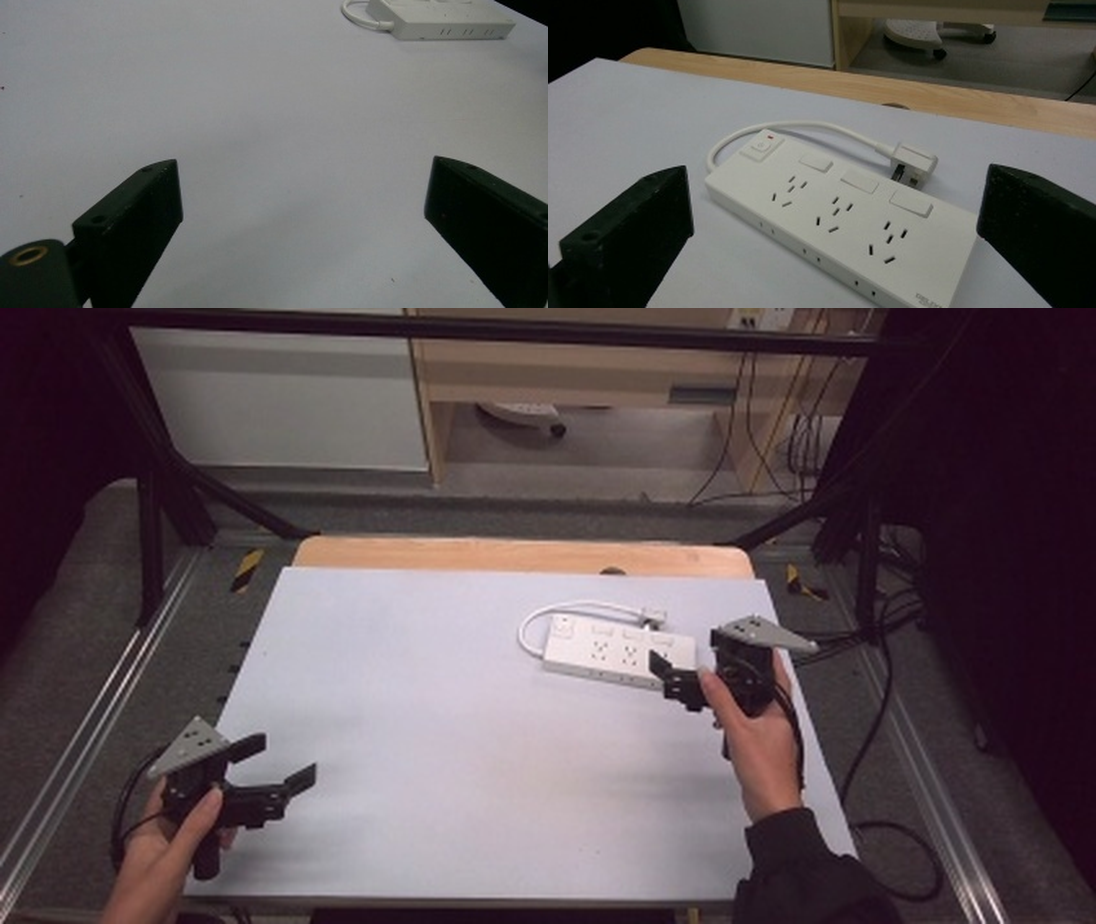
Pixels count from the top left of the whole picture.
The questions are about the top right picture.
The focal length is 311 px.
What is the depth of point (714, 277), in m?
0.234
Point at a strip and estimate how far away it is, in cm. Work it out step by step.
Location: (841, 225)
Endpoints: (712, 169), (961, 277)
Apparent size = sqrt((961 - 712)^2 + (277 - 169)^2) = 271 px
Actual size ≈ 21.4 cm
Depth = focal length * actual size / apparent size = 311 * 21.4 / 271 = 24.6 cm
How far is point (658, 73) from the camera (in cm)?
50.0
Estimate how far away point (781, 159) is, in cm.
28.6
